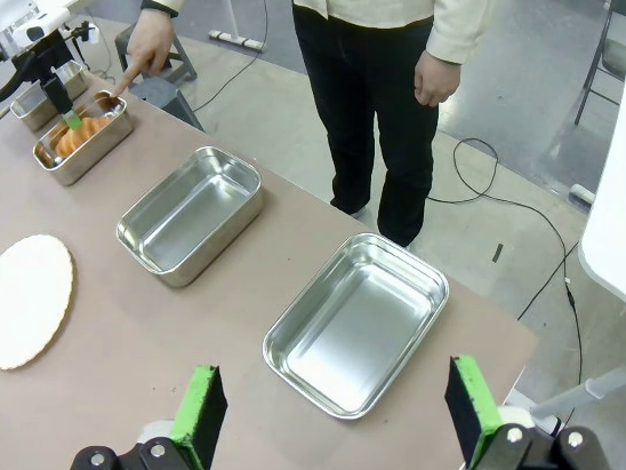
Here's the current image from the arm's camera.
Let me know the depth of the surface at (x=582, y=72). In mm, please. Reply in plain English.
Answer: The camera sees the surface at (x=582, y=72) at a depth of 2005 mm.
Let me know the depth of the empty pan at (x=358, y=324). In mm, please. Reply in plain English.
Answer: The camera sees the empty pan at (x=358, y=324) at a depth of 457 mm.
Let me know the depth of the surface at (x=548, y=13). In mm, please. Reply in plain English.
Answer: The camera sees the surface at (x=548, y=13) at a depth of 2416 mm.
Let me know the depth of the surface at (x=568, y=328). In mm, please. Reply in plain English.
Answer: The camera sees the surface at (x=568, y=328) at a depth of 1250 mm.
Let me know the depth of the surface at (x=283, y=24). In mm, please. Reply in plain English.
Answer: The camera sees the surface at (x=283, y=24) at a depth of 2543 mm.
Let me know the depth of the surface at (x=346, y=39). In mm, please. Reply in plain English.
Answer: The camera sees the surface at (x=346, y=39) at a depth of 775 mm.
